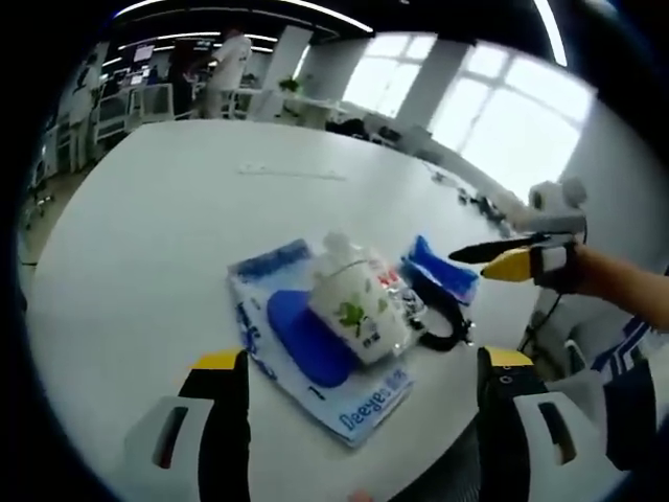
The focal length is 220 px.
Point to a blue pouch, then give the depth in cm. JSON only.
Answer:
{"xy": [439, 267], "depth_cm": 35.0}

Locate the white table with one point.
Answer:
(157, 241)

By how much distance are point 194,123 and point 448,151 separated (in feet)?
8.523

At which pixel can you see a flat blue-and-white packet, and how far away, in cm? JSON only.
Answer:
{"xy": [361, 409], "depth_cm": 16.0}

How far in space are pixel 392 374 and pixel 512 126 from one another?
2.680m

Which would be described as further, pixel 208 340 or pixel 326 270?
pixel 326 270

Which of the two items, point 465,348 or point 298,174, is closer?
point 465,348

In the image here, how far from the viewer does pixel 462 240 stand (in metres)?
0.599

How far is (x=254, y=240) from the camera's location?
285mm

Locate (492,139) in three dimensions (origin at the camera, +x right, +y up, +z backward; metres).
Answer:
(1.516, 1.322, -1.871)

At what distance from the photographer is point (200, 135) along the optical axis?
0.497 meters

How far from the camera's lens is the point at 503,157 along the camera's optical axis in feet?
6.030

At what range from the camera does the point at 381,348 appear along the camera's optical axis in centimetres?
17.3

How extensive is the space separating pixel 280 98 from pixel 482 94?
2.789 meters

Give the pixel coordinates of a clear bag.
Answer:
[361,303]

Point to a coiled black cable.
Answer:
(447, 322)

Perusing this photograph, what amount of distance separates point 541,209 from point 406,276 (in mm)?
233

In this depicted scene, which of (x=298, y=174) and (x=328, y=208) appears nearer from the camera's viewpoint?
(x=328, y=208)

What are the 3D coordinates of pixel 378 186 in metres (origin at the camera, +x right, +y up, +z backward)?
(0.066, 0.212, -0.630)

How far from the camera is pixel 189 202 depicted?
28.2cm

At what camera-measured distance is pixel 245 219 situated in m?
0.308

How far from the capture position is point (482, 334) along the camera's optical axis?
322 millimetres

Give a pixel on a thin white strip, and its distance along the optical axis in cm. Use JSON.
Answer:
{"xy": [287, 170], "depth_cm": 48.8}
